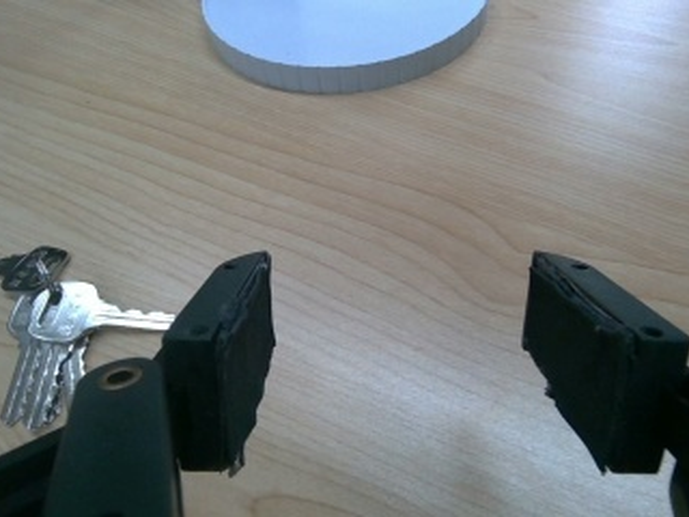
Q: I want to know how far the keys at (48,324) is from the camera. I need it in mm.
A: 175
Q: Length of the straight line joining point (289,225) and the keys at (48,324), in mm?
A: 97
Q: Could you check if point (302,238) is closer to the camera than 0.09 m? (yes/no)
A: no
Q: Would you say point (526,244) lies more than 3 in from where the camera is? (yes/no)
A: yes
